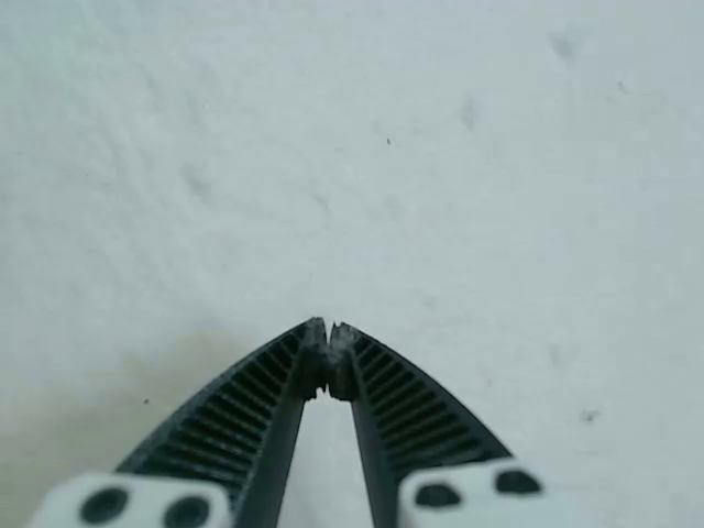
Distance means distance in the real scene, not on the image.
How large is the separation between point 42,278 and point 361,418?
0.16 meters

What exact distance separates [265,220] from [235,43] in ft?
0.29

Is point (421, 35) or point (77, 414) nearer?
point (77, 414)

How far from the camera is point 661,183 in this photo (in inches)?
10.40

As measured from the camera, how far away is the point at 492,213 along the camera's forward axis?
24.1 centimetres

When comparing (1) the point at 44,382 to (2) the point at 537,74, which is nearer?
(1) the point at 44,382

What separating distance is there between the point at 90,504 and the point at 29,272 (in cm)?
15.4

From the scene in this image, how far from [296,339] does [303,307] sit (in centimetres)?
8.7

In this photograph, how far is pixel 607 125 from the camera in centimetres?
26.5

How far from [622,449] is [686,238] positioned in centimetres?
11.4

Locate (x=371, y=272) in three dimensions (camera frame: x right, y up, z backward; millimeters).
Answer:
(11, -7, -223)

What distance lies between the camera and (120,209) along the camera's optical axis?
8.24 inches

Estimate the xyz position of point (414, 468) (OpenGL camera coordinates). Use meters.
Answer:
(0.012, -0.036, -0.084)

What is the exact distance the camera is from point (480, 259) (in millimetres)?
234

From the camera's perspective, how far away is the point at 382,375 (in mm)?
110

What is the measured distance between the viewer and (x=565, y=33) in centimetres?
27.4

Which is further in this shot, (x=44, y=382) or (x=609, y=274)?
(x=609, y=274)

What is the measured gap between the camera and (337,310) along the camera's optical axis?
216mm

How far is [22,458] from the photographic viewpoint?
0.18 m

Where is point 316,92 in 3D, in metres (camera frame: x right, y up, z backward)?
(-0.014, 0.078, -0.238)

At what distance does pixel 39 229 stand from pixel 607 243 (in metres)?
0.26
